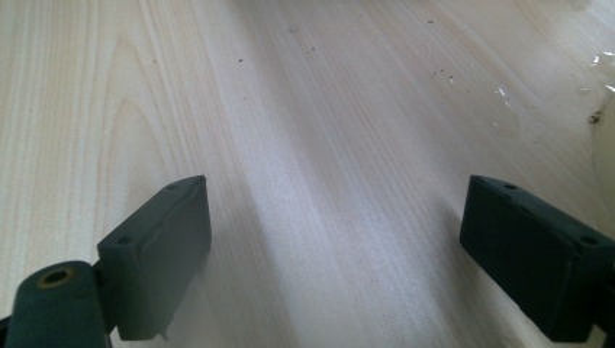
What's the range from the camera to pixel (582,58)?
It's about 14.1 centimeters away.
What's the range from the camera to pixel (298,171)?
It's about 11.4 centimeters away.
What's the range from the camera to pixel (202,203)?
It's about 8.3 centimeters away.
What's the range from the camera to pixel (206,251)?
It's about 9.9 centimeters away.
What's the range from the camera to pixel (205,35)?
It's about 15.1 centimeters away.
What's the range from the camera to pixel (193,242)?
It's about 7.9 centimeters away.
